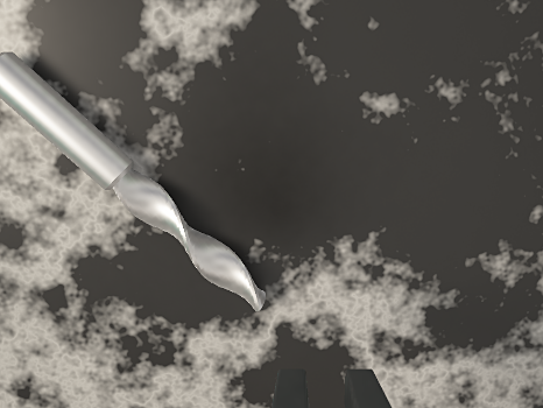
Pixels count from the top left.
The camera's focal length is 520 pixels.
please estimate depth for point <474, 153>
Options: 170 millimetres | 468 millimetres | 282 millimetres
170 millimetres
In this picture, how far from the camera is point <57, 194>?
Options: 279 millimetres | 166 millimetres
166 millimetres
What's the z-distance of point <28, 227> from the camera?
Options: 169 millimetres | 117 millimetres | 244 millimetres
169 millimetres
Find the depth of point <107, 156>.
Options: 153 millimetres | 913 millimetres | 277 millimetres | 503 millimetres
153 millimetres
